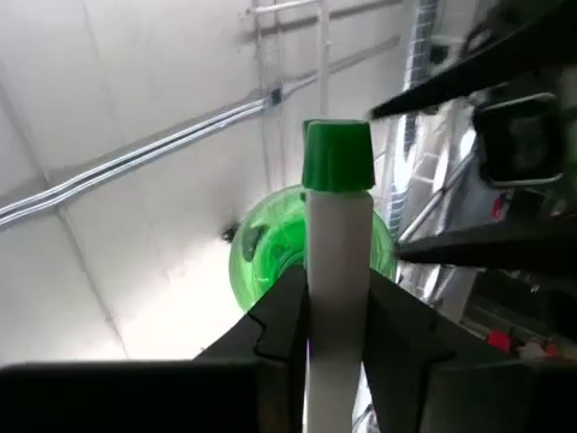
How wide is the green nozzle where the fingers would close on it?

1.5cm

Need depth of the green nozzle from the camera.

8.3cm

